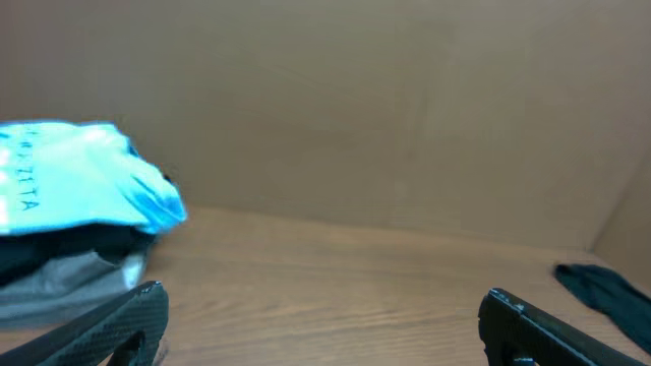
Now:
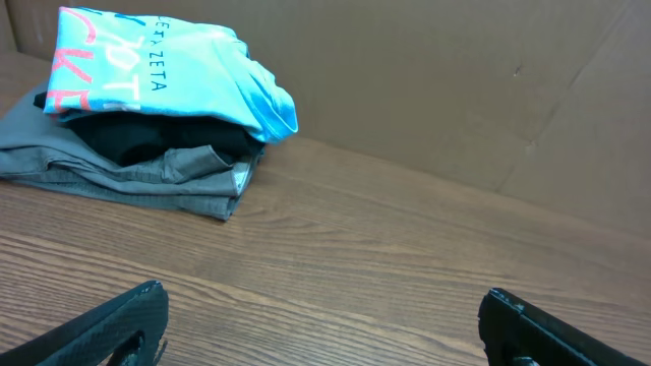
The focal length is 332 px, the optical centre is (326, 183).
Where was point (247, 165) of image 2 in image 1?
[139, 257]
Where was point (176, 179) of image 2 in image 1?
[59, 293]
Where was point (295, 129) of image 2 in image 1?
[183, 217]
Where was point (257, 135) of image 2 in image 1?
[146, 229]
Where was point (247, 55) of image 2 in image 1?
[130, 150]
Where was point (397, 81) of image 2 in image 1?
[281, 149]
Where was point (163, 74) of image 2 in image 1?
[33, 192]
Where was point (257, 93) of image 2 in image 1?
[140, 191]
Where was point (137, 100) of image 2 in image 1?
[6, 223]
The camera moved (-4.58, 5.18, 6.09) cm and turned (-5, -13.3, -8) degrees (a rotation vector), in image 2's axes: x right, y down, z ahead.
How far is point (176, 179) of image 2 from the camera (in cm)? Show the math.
Match in image 1: (59, 293)
Lens distortion: small
Without the rotation = (59, 293) rotated by (5, 13.3, 8) degrees = (163, 222)
Parallax in y = 222 − 179 = 43 px
Pixels from centre = 222 − 183 = 39 px
Depth = (focal length × move down − pixels from centre × move ahead) / parallax = (332 × 5.18 − 39 × 6.09) / 43 = (1719.76 − 237.51) / 43 = 1482.25 / 43 = 34.5 cm
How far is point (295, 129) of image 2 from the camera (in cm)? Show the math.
Match in image 1: (183, 217)
Lens distortion: small
Without the rotation = (183, 217) rotated by (5, 13.3, 8) degrees = (266, 173)
Parallax in y = 173 − 129 = 44 px
Pixels from centre = 173 − 183 = -10 px
Depth = (focal length × move down − pixels from centre × move ahead) / parallax = (332 × 5.18 − (-10) × 6.09) / 44 = (1719.76 − (-60.9)) / 44 = 1780.66 / 44 = 40.5 cm
